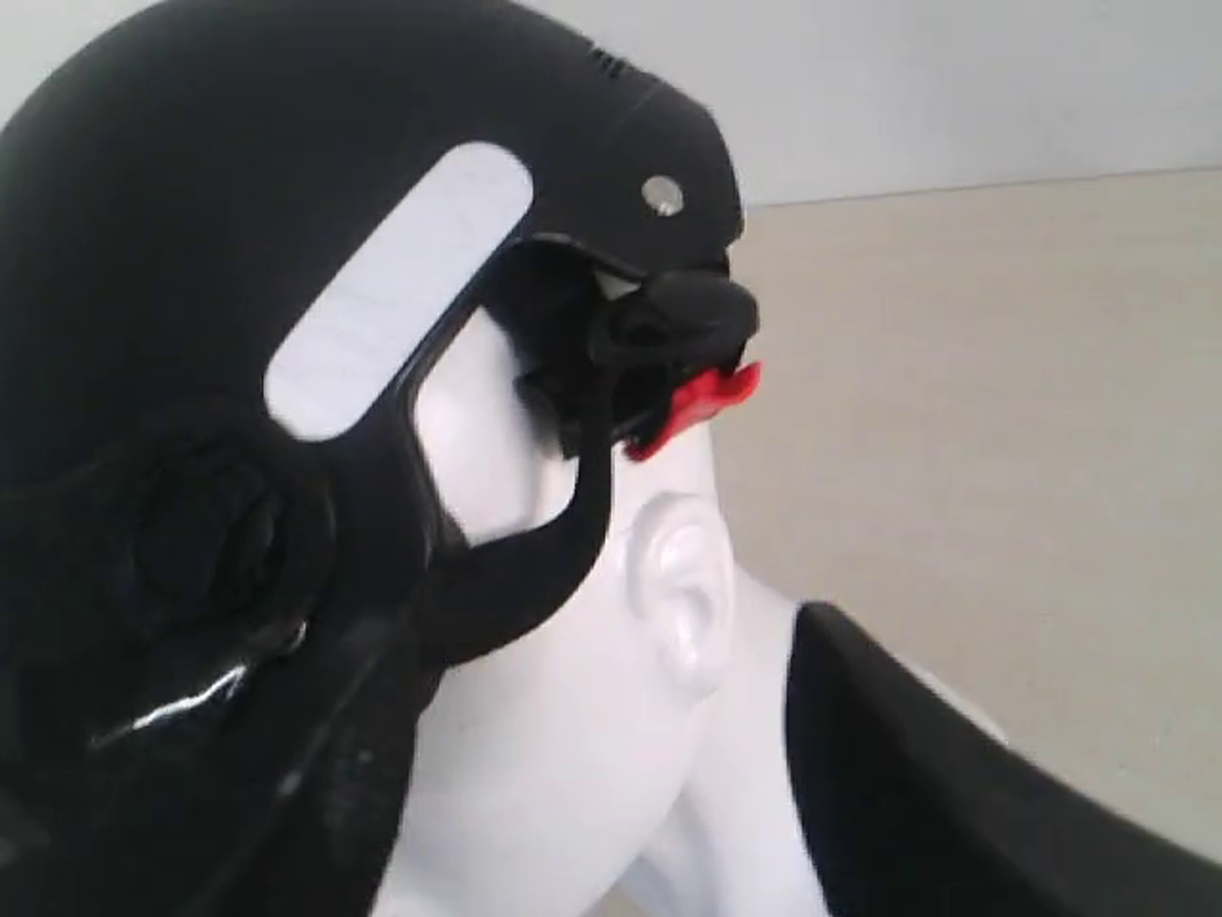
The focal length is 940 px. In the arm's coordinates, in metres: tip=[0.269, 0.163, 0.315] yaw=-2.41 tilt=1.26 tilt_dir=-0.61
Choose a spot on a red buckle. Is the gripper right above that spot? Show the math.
Red buckle: at (695, 405)
Going straight down, the gripper lands: below the image
Error right in the image ≈ 0.001 m
Error up in the image ≈ 0.080 m
Image right, in the arm's axes = (cos(yaw), sin(yaw)) = (cos(-2.41), sin(-2.41)) = (-0.744, -0.668)
Image up, in the arm's axes = (-sin(yaw), cos(yaw)) = (0.668, -0.744)
Move = error right × image right + error up × image up = 0.001 × (-0.744, -0.668) + 0.080 × (0.668, -0.744) = (0.053, -0.060) m
Goal = tip + move = (0.269, 0.163) + (0.053, -0.060) = (0.322, 0.103) m
Distance to move = √(0.053² + (-0.060)²) = 0.080 m
Lined up (within 0.02 m)? 0.080 ≥ 0.02, so no
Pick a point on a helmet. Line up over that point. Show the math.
Helmet: at (230, 190)
Going straight down, the gripper lands: below the image
Error right in the image ≈ -0.053 m
Error up in the image ≈ 0.097 m
Image right, in the arm's axes = (cos(yaw), sin(yaw)) = (cos(-2.41), sin(-2.41)) = (-0.744, -0.668)
Image up, in the arm's axes = (-sin(yaw), cos(yaw)) = (0.668, -0.744)
Move = error right × image right + error up × image up = -0.053 × (-0.744, -0.668) + 0.097 × (0.668, -0.744) = (0.104, -0.037) m
Goal = tip + move = (0.269, 0.163) + (0.104, -0.037) = (0.373, 0.126) m
Distance to move = √(0.104² + (-0.037)²) = 0.110 m
Already lined up (within 0.02 m)? 0.110 ≥ 0.02, so no
